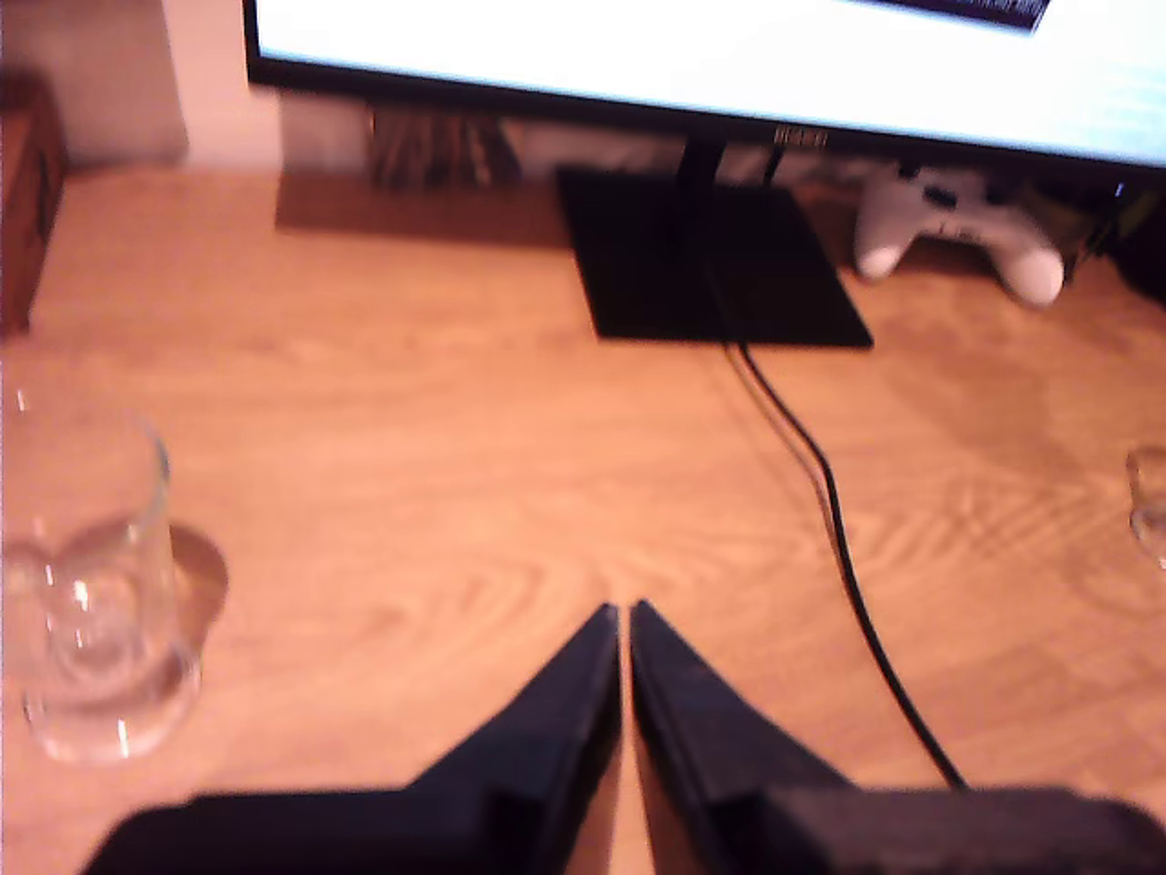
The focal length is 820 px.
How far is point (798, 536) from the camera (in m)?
0.411
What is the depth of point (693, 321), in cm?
50.5
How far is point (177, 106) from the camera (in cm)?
48.1
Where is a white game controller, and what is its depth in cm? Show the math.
Location: (908, 201)
Endpoints: (858, 214), (1054, 246)
Span in pixels = sqrt((1054 - 858)^2 + (246 - 214)^2) = 199 px
Actual span: about 14.4 cm
Distance from the camera = focal length * actual span / span in pixels = 820 * 14.4 / 199 = 59.3 cm
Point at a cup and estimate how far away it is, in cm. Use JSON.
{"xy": [102, 666], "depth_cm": 26.9}
